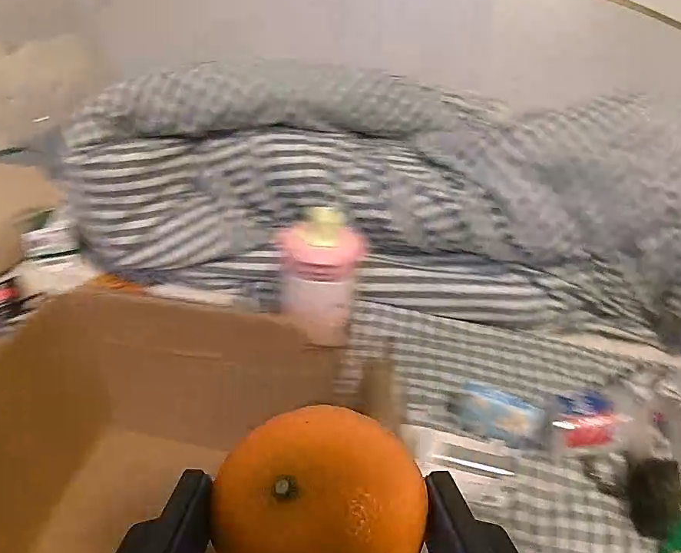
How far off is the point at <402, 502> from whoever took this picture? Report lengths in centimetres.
It's about 9.5 cm away.
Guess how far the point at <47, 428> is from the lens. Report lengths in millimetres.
301 mm from the camera.
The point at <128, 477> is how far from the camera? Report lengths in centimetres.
34.3 cm or so.
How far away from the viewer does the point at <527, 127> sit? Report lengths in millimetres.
It's 505 mm away.
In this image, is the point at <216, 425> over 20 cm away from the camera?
Yes
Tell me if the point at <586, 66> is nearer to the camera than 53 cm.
No
